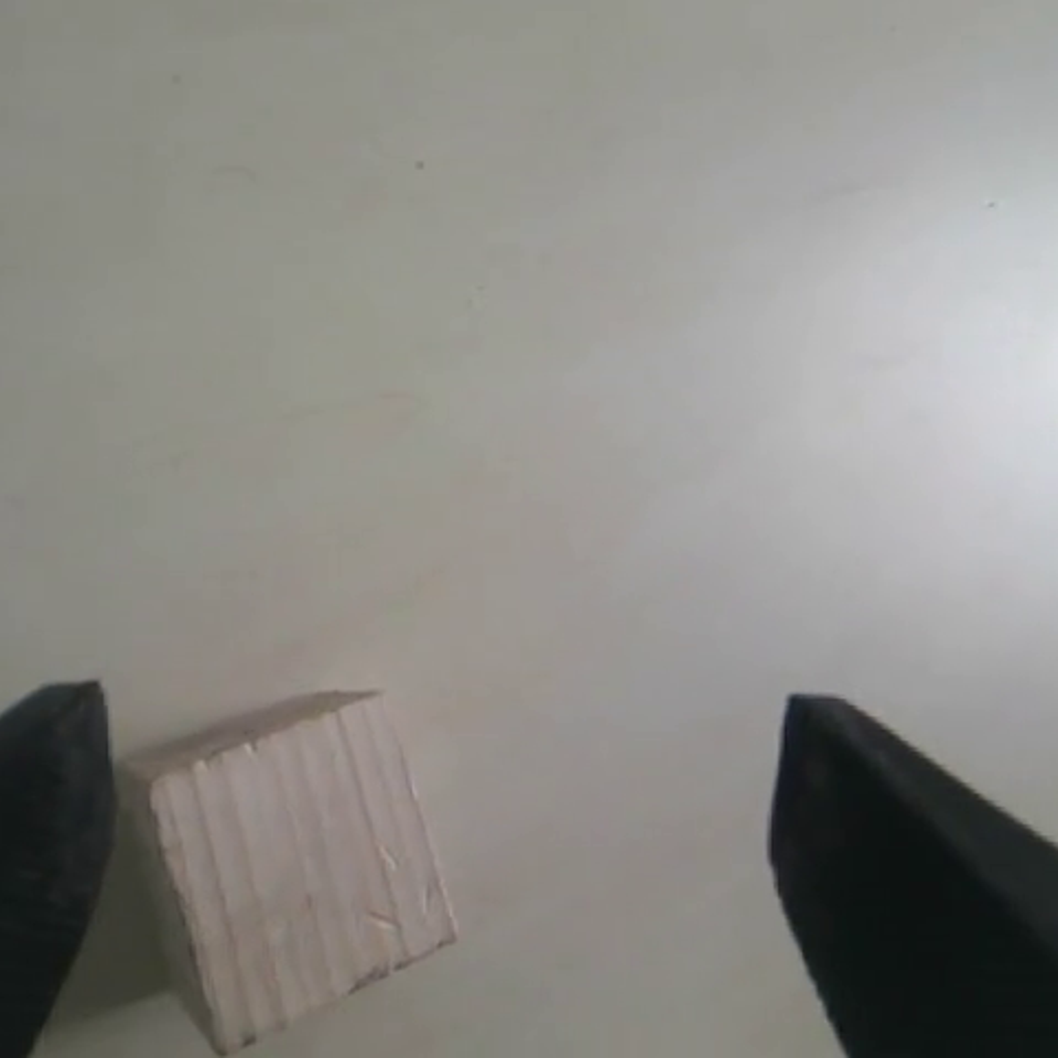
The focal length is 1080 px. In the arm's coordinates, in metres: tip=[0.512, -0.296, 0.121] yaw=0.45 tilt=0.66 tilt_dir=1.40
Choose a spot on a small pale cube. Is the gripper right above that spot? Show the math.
Small pale cube: at (289, 858)
Where the gripper would land: (219, 716)
Error right in the image: about 0.007 m
Error up in the image: about -0.024 m
Image right, in the arm's axes = (cos(yaw), sin(yaw)) = (cos(0.45), sin(0.45)) = (0.900, 0.435)
Image up, in the arm's axes = (-sin(yaw), cos(yaw)) = (-0.435, 0.900)
Move = error right * image right + error up * image up = 0.007 * (0.900, 0.435) + (-0.024) * (-0.435, 0.900) = (0.017, -0.019) m
Goal = tip + move = (0.512, -0.296) + (0.017, -0.019) = (0.529, -0.315) m
Length of the move = sqrt(0.017^2 + (-0.019)^2) = 0.025 m
Lined up (within 0.02 m)? 0.025 >= 0.02, so no
